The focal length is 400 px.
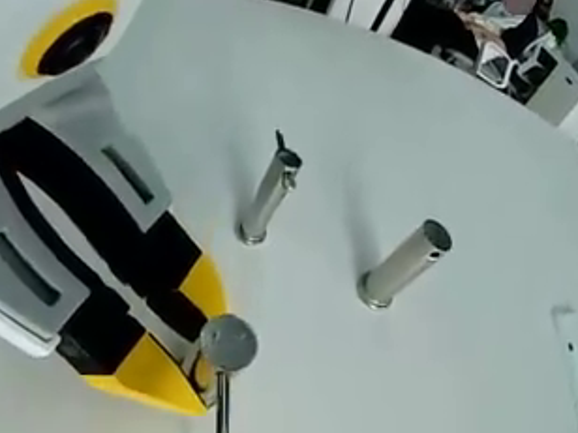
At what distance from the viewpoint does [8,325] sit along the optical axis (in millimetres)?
86

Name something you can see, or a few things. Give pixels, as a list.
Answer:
- thin cotter pin [222, 418]

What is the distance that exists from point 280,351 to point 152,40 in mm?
300

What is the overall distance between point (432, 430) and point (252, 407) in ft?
0.375

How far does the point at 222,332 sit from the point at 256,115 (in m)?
0.220

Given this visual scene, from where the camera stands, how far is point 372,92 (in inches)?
16.15

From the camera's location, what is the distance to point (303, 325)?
8.20 inches

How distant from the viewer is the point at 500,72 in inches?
81.88

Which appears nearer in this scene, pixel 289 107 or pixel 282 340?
pixel 282 340

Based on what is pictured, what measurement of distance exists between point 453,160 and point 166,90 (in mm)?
288

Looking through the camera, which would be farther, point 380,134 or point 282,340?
point 380,134

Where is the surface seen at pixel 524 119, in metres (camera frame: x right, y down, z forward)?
(0.460, -0.199, 0.650)

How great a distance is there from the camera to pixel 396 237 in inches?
11.09

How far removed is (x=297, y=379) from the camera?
0.618 feet

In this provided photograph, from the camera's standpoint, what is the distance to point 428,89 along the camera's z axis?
19.38 inches

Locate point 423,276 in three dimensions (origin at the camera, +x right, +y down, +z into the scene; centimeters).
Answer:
(9.6, 3.9, 26.9)

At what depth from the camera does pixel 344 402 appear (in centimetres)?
19.0

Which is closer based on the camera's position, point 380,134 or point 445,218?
point 445,218
